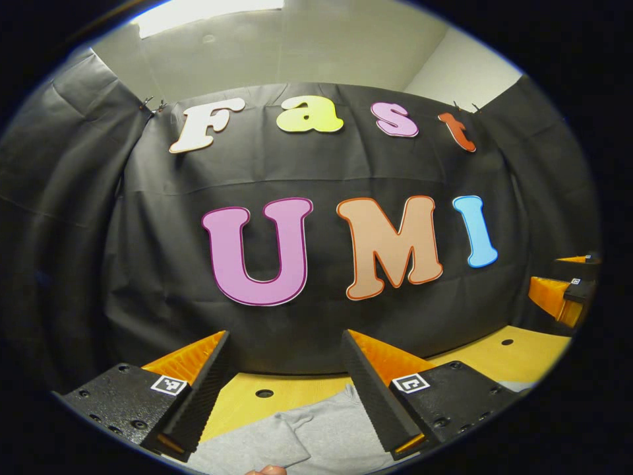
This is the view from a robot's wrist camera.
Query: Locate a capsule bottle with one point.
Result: no capsule bottle in view
Query: Give a pixel on a black cloth wall, and its distance along the optical axis in m.
Result: (x=161, y=218), 0.53 m
Query: Are the camera and pixel (x=262, y=326) separated by more than 0.3 m?
Result: yes
